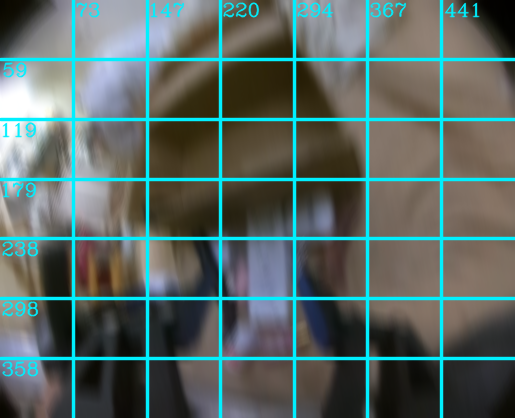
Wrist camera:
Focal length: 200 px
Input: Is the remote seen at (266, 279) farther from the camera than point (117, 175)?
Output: no
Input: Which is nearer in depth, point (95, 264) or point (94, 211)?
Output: point (95, 264)
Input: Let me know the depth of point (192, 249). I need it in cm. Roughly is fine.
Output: 30 centimeters
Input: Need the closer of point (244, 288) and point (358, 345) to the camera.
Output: point (358, 345)
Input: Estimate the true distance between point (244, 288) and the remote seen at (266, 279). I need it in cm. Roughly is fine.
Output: 3 centimeters
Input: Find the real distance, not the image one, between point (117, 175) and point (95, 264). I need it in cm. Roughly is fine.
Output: 158 centimeters
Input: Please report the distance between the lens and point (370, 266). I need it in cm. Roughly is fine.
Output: 16 centimeters
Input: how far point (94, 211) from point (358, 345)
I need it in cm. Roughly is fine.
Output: 288 centimeters
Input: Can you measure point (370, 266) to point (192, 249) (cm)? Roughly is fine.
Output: 25 centimeters
